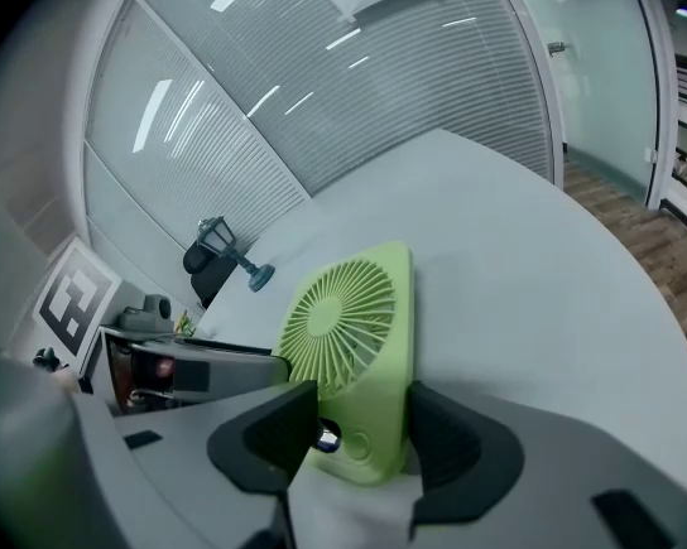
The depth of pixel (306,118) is 63 cm.
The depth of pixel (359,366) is 10 cm.
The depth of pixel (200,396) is 8 cm.
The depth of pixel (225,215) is 98 cm.
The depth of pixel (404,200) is 29 cm.
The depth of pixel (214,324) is 48 cm.
